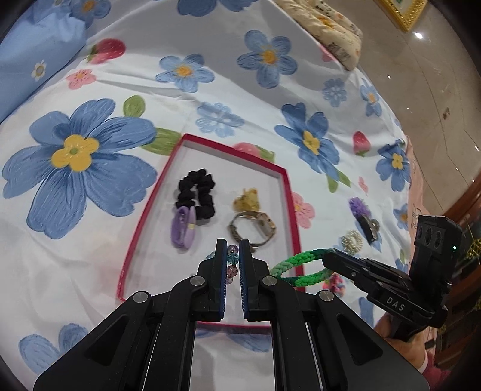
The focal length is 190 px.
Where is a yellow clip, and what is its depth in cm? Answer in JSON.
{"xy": [246, 200], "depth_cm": 27.4}
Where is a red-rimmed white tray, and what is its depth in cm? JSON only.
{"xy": [287, 193], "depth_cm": 32.6}
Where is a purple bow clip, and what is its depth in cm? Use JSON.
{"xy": [183, 226], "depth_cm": 21.5}
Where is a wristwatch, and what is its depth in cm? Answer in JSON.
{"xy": [252, 228], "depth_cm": 27.4}
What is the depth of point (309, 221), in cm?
33.7
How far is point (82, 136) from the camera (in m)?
0.218
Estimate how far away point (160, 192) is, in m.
0.239
